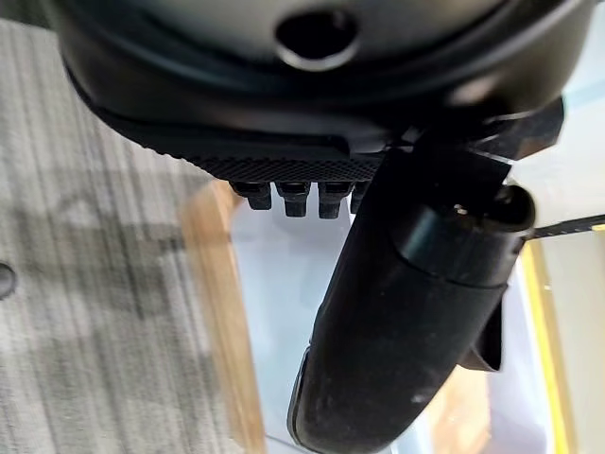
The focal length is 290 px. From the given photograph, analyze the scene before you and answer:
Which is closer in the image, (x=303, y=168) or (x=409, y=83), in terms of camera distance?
(x=409, y=83)

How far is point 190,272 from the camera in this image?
0.59 metres

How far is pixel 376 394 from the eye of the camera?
78 millimetres

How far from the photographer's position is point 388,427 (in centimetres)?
8.3

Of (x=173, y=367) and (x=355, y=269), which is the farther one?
(x=173, y=367)

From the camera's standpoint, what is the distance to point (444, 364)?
0.07 m

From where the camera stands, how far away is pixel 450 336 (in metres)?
0.07

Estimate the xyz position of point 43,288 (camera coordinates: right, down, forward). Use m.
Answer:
(-0.424, 0.082, 0.449)

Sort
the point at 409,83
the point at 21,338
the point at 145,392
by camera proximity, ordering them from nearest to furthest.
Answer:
the point at 409,83 < the point at 21,338 < the point at 145,392

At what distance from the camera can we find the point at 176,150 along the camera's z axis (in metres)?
0.07

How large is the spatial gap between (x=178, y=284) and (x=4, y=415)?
293mm

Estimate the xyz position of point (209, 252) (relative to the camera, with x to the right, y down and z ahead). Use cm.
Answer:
(-19.2, 2.9, 52.8)

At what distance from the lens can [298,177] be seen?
0.09 meters

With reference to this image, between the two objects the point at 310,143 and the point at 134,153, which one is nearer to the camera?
the point at 310,143

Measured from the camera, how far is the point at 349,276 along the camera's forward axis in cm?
7.1

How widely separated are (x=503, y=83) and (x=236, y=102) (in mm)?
46

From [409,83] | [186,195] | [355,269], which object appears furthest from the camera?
[186,195]

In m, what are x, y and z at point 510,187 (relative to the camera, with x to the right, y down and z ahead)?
(0.044, -0.011, 0.064)

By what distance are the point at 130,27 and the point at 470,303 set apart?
0.266ft

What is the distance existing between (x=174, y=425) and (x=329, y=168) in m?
0.63

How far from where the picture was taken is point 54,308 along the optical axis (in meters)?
0.45

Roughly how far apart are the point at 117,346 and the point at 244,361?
0.720 feet

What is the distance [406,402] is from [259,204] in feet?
0.38
